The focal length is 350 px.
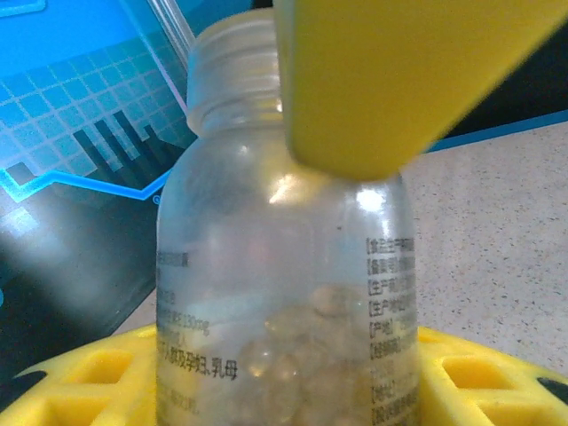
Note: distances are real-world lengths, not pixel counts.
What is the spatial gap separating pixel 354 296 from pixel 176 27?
0.82 metres

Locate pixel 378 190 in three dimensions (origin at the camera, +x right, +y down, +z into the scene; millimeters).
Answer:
(16, -4, 58)

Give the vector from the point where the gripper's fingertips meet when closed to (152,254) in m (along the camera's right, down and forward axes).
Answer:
(-0.247, 0.044, 0.550)

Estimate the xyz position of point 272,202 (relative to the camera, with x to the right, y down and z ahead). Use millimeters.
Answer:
(-2, -1, 53)

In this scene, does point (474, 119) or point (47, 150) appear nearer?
point (47, 150)

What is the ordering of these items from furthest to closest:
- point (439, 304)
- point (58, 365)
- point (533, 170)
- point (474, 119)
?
point (474, 119) → point (533, 170) → point (439, 304) → point (58, 365)

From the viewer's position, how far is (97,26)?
61.5cm

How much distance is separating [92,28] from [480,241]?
0.70 meters

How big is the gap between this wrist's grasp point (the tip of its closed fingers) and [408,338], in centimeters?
4.3

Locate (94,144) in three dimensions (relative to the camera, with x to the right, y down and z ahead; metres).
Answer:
(-0.324, -0.117, 0.587)

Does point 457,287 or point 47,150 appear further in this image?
point 47,150

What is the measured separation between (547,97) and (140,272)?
2.406 ft

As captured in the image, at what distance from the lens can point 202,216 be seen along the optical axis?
0.06 metres

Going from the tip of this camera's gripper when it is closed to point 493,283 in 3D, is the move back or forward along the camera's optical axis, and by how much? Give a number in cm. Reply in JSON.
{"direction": "forward", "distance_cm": 22.3}

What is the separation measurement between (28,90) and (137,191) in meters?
0.22

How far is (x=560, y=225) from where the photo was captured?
0.34 m

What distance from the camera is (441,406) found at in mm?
54

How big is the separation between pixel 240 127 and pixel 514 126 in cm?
63.9

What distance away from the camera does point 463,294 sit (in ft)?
1.05

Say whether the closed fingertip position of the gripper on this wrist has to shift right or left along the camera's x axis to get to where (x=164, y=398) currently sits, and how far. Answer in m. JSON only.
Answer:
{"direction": "left", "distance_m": 0.021}

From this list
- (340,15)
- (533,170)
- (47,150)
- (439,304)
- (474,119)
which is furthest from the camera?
(474,119)

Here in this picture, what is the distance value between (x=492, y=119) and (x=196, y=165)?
0.66m

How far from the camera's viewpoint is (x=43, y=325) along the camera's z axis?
489 mm

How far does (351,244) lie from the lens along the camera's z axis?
53 millimetres

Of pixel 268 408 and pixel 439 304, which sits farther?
pixel 439 304

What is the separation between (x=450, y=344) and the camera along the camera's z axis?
0.07m

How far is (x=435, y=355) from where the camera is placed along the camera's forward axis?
66 millimetres
